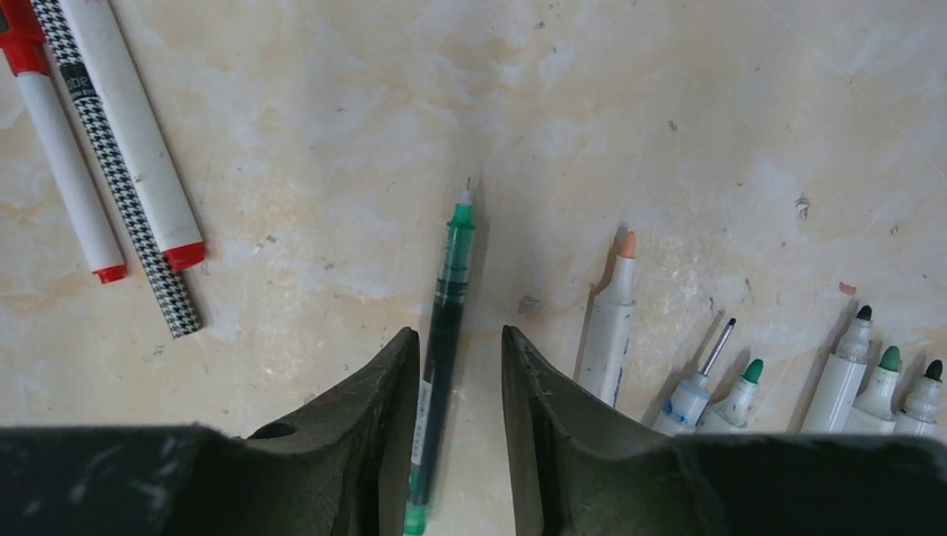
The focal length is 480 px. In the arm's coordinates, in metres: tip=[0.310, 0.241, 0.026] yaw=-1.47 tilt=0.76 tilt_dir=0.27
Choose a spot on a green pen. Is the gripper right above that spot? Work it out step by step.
Green pen: at (451, 281)
Going straight down, the gripper lands at: (465, 331)
Gap right in the picture ≈ -0.004 m
Gap up in the picture ≈ 0.017 m
Picture right, in the arm's axes = (cos(yaw), sin(yaw)) = (cos(-1.47), sin(-1.47)) = (0.101, -0.995)
Picture up, in the arm's axes = (-sin(yaw), cos(yaw)) = (0.995, 0.101)
Move = gap right × picture right + gap up × picture up = -0.004 × (0.101, -0.995) + 0.017 × (0.995, 0.101) = (0.017, 0.006) m
New position = tip + move = (0.310, 0.241) + (0.017, 0.006) = (0.327, 0.247) m
Length of the move = √(0.017² + 0.006²) = 0.018 m
Lined up (within 0.02 m)? 0.018 < 0.02, so yes
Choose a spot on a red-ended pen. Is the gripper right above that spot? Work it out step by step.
Red-ended pen: at (77, 198)
Going straight down, the gripper lands at: (465, 331)
Gap right in the picture ≈ -0.133 m
Gap up in the picture ≈ 0.043 m
Picture right, in the arm's axes = (cos(yaw), sin(yaw)) = (cos(-1.47), sin(-1.47)) = (0.101, -0.995)
Picture up, in the arm's axes = (-sin(yaw), cos(yaw)) = (0.995, 0.101)
Move = gap right × picture right + gap up × picture up = -0.133 × (0.101, -0.995) + 0.043 × (0.995, 0.101) = (0.029, 0.137) m
New position = tip + move = (0.310, 0.241) + (0.029, 0.137) = (0.339, 0.378) m
Length of the move = √(0.029² + 0.137²) = 0.140 m
Lined up (within 0.02 m)? 0.140 ≥ 0.02, so no
